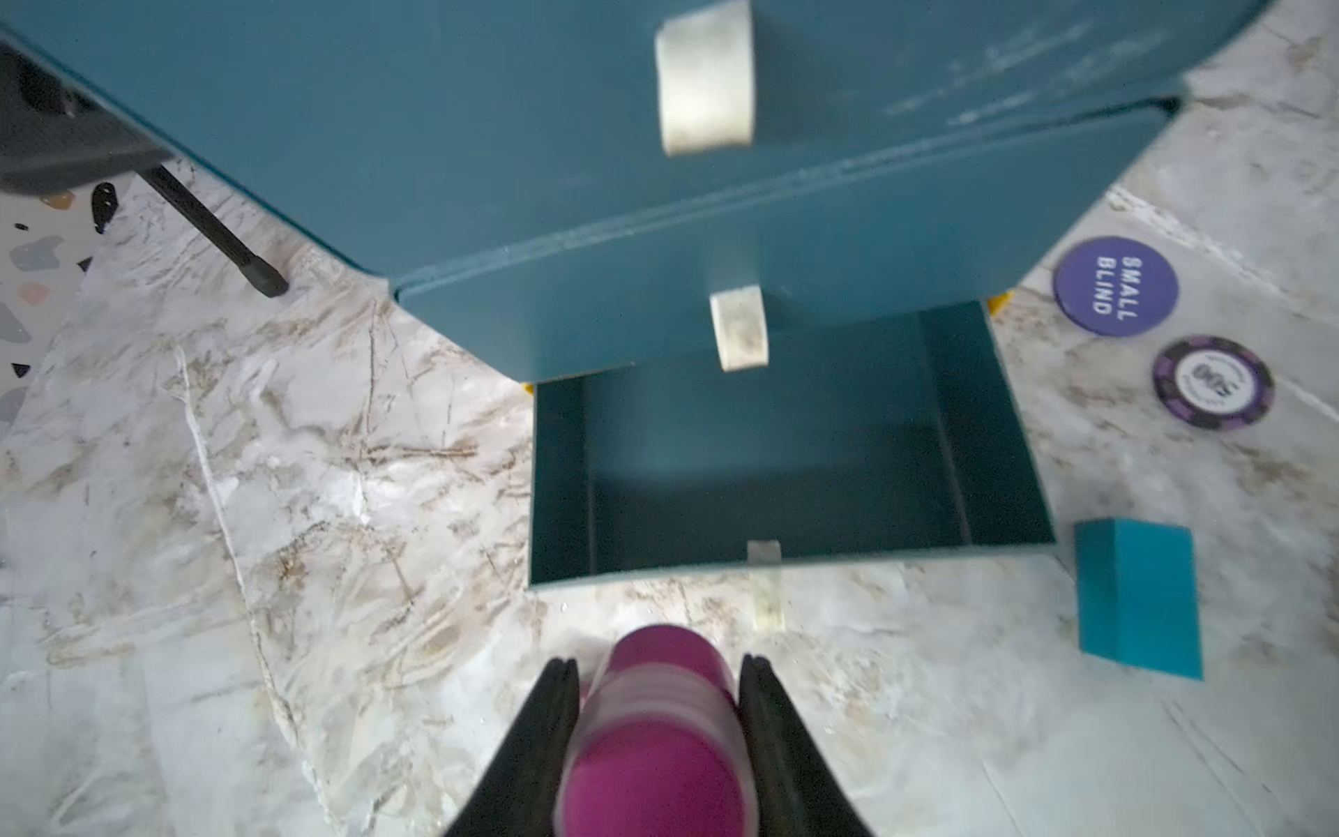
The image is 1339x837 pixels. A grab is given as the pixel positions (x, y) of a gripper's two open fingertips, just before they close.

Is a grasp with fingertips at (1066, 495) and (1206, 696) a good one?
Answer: Yes

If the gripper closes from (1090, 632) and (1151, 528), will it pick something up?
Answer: No

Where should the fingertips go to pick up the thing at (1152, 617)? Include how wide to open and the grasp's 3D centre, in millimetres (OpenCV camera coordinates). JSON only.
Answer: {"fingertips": [[1088, 701], [1156, 490]], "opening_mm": 86, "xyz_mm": [188, 67, 190]}

